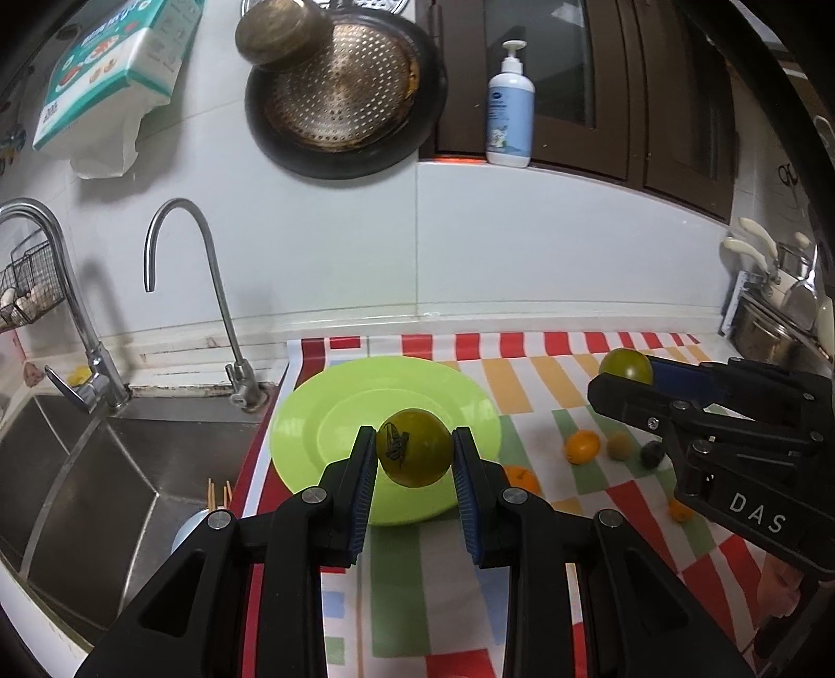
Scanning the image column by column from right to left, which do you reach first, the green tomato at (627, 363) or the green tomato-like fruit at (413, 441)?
the green tomato
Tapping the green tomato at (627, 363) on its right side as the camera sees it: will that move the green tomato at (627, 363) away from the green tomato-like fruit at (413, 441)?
no
